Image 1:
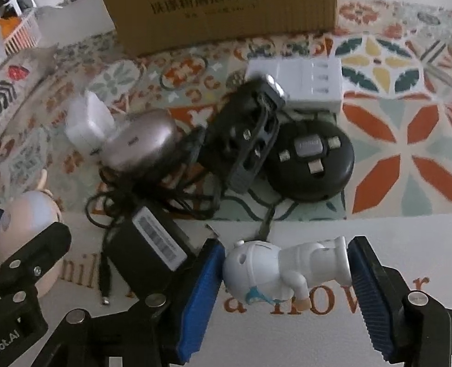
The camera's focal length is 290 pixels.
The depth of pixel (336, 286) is 14 cm.
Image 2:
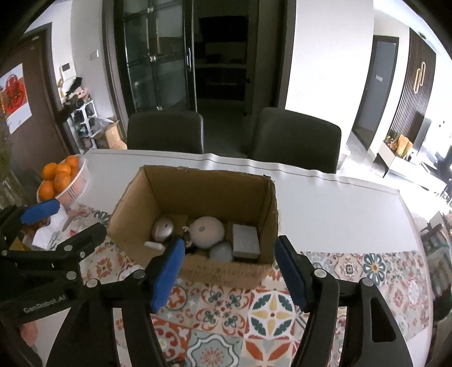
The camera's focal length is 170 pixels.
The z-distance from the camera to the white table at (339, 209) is 42 cm.
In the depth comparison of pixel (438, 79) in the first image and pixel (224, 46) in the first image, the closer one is pixel (438, 79) in the first image.
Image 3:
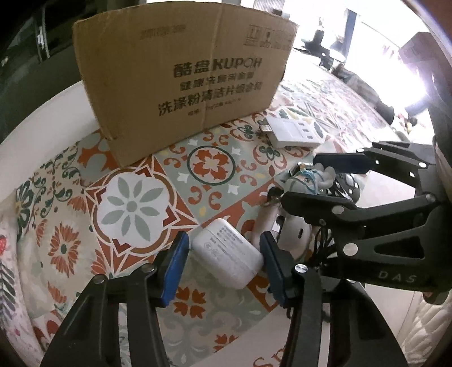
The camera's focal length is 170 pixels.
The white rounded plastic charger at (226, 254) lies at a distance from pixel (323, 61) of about 451 cm.
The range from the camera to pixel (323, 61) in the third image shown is 261 cm.
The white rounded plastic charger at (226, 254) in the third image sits 10 cm from the camera.
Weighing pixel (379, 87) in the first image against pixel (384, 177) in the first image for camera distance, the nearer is pixel (384, 177) in the first image.
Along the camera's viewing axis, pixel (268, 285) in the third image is 13 cm out.
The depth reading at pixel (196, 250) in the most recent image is 10 cm.
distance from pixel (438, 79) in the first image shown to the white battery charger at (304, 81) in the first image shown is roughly 13 cm
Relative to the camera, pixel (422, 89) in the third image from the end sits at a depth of 19 cm.
